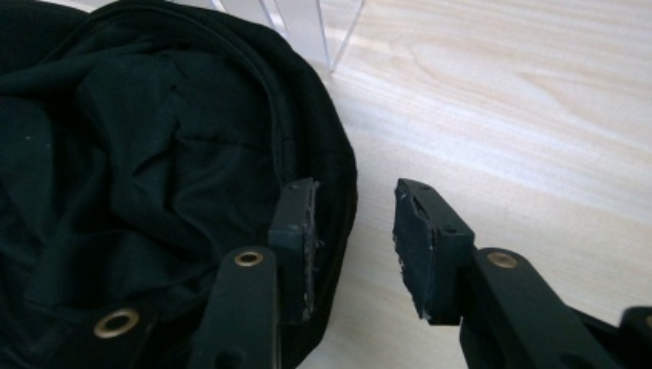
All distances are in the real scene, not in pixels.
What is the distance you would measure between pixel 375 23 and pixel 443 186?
4.72 inches

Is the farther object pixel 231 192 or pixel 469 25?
pixel 469 25

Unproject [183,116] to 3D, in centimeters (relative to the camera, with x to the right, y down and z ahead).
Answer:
(-6.3, -3.1, 14.9)

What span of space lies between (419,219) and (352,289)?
0.110 m

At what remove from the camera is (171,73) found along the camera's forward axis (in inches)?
6.37

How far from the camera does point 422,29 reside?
8.62 inches

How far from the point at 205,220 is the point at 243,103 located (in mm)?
57

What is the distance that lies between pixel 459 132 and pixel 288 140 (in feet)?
0.401

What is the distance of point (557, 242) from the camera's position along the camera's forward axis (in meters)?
0.175

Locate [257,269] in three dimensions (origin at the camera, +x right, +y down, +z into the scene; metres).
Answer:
(-0.013, 0.017, 0.066)

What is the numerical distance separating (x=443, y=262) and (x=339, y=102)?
0.512 feet

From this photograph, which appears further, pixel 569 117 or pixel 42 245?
pixel 569 117

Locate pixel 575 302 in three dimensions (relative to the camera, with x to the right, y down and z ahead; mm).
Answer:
(127, 59, 167)

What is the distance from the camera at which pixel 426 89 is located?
20.7 centimetres

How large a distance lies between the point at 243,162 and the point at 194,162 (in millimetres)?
22

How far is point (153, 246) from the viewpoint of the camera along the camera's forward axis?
15.8cm

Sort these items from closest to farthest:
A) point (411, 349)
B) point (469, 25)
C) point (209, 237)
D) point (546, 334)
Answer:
point (546, 334)
point (209, 237)
point (411, 349)
point (469, 25)

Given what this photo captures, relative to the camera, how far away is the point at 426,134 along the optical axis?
7.85 inches

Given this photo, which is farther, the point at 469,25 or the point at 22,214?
the point at 469,25

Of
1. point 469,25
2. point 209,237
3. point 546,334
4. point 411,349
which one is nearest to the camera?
point 546,334

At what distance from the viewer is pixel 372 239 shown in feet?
0.617

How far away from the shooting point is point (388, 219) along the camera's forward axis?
19.0 cm

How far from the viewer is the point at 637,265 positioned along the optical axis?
16.7 centimetres
